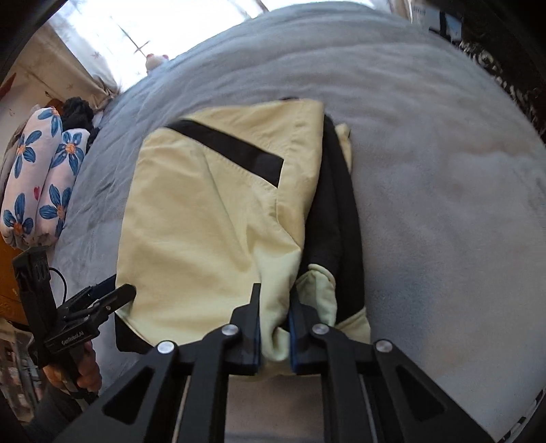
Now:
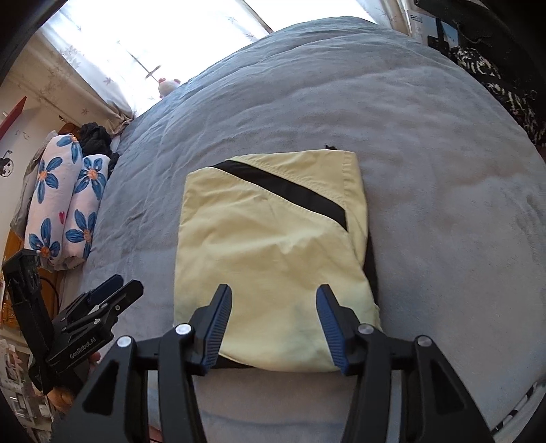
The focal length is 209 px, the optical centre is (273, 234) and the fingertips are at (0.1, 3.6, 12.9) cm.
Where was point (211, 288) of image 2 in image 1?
[150, 262]
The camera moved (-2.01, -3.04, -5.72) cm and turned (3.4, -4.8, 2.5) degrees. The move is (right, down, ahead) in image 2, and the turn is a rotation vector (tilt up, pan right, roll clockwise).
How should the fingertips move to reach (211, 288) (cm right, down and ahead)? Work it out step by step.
Same point in image 1: (150, 262)
Lens distortion: too large to triangulate
Depth by eye ≈ 25.6 cm
Right of the camera ≈ -8.0 cm
Down from the camera ≈ 7.0 cm
Offset = (right, down, depth) − fingertips = (-8.0, 7.0, 25.6) − (0.1, 3.6, 12.9) = (-8.1, 3.4, 12.7) cm
Between the fingers? no
